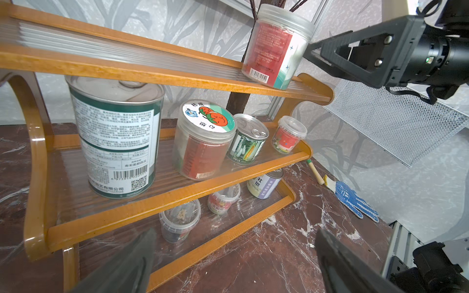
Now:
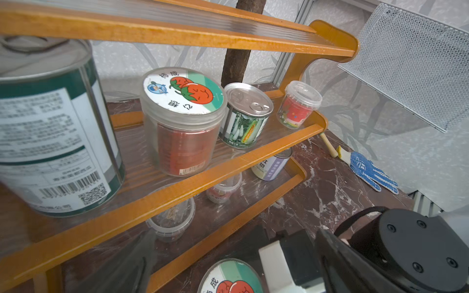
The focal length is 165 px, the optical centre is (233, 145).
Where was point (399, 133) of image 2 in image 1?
[377, 167]
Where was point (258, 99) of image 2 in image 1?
[258, 127]
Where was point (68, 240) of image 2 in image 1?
[120, 213]
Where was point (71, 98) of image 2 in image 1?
[153, 115]
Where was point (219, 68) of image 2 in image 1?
[222, 100]
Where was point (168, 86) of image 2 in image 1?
[197, 112]
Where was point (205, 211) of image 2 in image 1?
[205, 221]
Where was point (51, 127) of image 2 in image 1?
[140, 130]
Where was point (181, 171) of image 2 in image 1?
[198, 175]
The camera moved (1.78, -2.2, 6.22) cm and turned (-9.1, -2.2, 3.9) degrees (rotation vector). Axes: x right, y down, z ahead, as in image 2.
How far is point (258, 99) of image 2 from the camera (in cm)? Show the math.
In image 1: (258, 127)
Lens distortion: small
With the camera's turn undone = (258, 127) rotated by (9.1, 2.2, -3.9) degrees = (263, 98)
Parallax in x = 263 - 258 = 5 px, too small to triangulate
Depth by eye ≈ 24.5 cm
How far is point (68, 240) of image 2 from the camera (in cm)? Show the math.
In image 1: (120, 213)
Lens distortion: small, but non-square pixels can throw off triangulation
Depth by eye ≈ 12.8 cm
